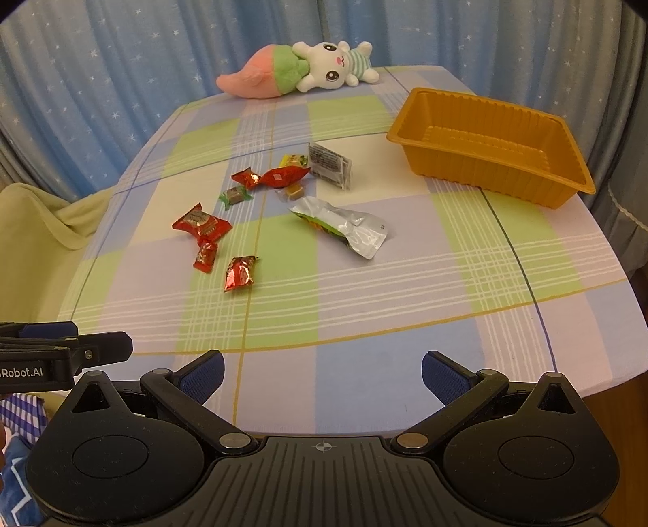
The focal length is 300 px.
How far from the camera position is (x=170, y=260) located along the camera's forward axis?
0.367 m

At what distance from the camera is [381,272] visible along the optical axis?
304mm

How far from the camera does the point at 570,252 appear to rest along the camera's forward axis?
0.273 meters

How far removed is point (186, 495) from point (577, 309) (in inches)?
13.84

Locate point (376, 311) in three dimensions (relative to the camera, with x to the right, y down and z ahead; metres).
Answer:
(0.052, 0.028, 0.281)

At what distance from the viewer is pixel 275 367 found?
265 millimetres

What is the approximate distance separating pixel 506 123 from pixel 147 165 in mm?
704

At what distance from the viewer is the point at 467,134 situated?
432mm

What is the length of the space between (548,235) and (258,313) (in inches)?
13.78

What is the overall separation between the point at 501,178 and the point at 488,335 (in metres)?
0.202

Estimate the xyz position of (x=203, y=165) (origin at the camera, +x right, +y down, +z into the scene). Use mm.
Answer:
(-212, -208, 493)

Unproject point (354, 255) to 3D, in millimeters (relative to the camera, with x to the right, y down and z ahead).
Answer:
(36, -27, 322)

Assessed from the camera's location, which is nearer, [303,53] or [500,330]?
[500,330]

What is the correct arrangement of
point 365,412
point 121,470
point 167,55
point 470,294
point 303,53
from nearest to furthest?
point 121,470 < point 365,412 < point 470,294 < point 303,53 < point 167,55

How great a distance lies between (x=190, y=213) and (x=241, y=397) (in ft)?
0.802

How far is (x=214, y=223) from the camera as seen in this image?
365 millimetres

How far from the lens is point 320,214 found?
0.334 m

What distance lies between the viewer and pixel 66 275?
94.3 cm

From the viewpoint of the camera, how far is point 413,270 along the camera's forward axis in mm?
300

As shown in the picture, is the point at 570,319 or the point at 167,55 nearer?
the point at 570,319

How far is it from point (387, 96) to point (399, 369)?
561 mm

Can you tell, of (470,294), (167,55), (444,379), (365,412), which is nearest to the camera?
(444,379)

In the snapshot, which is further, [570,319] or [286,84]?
[286,84]
